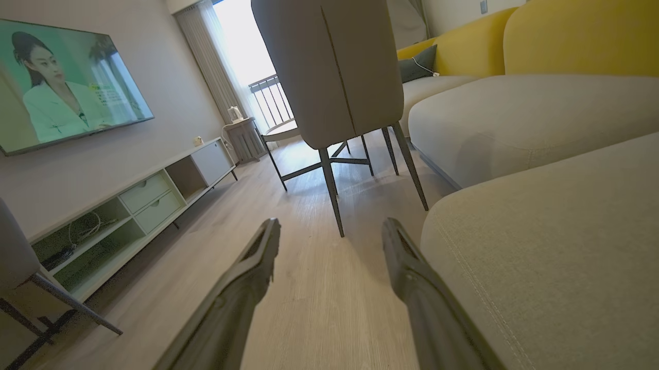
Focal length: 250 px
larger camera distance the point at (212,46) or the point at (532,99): the point at (212,46)
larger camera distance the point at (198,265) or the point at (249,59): the point at (249,59)
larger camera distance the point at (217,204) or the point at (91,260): the point at (217,204)
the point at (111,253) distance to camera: 151cm
